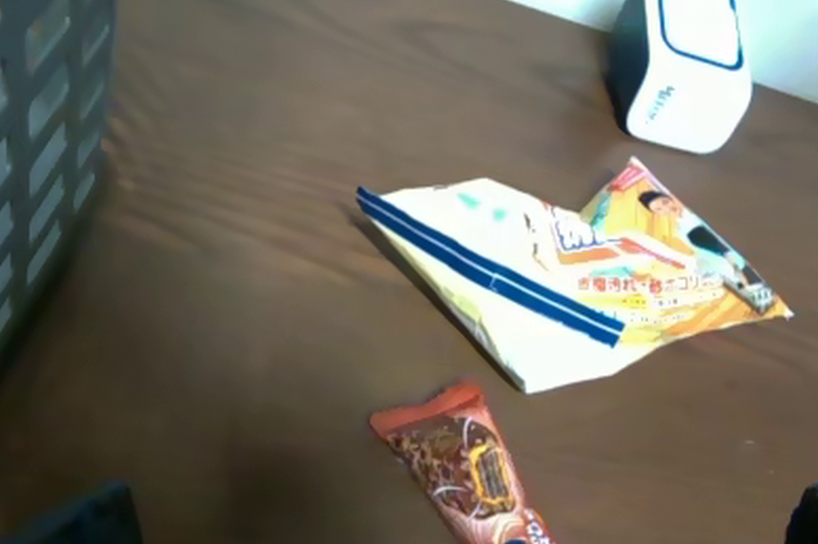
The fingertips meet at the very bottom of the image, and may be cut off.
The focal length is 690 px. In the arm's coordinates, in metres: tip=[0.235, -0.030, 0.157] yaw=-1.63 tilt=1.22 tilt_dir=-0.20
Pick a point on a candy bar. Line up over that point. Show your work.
Candy bar: pixel (497, 517)
Where the gripper would land: below the picture
Offset right in the picture: about 0.069 m
Offset up in the picture: about 0.068 m
Picture right, in the arm's axes = (cos(yaw), sin(yaw)) = (cos(-1.63), sin(-1.63)) = (-0.059, -0.998)
Picture up, in the arm's axes = (-sin(yaw), cos(yaw)) = (0.998, -0.059)
Move = offset right * picture right + offset up * picture up = 0.069 * (-0.059, -0.998) + 0.068 * (0.998, -0.059) = (0.064, -0.073) m
Target = tip + move = (0.235, -0.030) + (0.064, -0.073) = (0.299, -0.103) m
Distance to move = sqrt(0.064^2 + (-0.073)^2) = 0.097 m
Already lined up (within 0.02 m)? 0.097 >= 0.02, so no
